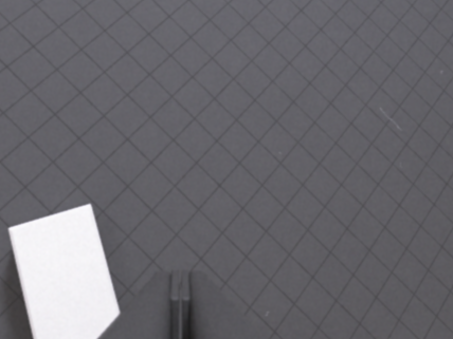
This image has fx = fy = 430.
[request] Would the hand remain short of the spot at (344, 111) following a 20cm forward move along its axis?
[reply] No
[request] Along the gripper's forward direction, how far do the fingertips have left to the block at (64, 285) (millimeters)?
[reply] Approximately 49mm
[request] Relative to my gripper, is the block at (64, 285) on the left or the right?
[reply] Left
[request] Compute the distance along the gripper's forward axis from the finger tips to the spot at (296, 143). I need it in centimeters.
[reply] Approximately 13.4cm
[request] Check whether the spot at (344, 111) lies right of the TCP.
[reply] Yes
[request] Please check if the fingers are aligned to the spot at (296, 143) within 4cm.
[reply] No
